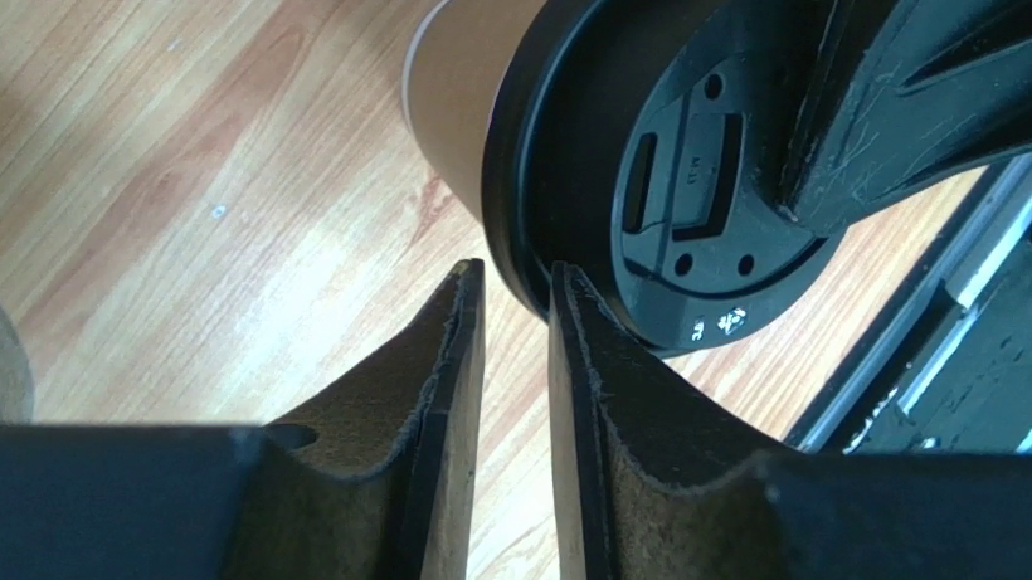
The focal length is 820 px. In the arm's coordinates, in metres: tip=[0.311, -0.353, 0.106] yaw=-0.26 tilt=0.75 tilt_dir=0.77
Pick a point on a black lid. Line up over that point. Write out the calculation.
Black lid: at (651, 89)
Spot straight below the gripper: (506, 277)
Gap right in the image ≈ 0.017 m
Gap up in the image ≈ 0.038 m
Image right, in the arm's axes = (cos(yaw), sin(yaw)) = (cos(-0.26), sin(-0.26)) = (0.966, -0.257)
Image up, in the arm's axes = (-sin(yaw), cos(yaw)) = (0.257, 0.966)
Move = gap right × image right + gap up × image up = 0.017 × (0.966, -0.257) + 0.038 × (0.257, 0.966) = (0.026, 0.032) m
New position = tip + move = (0.311, -0.353) + (0.026, 0.032) = (0.337, -0.321) m
Distance to move = √(0.026² + 0.032²) = 0.041 m
Lined up before moving (within 0.02 m)? 0.041 ≥ 0.02, so no
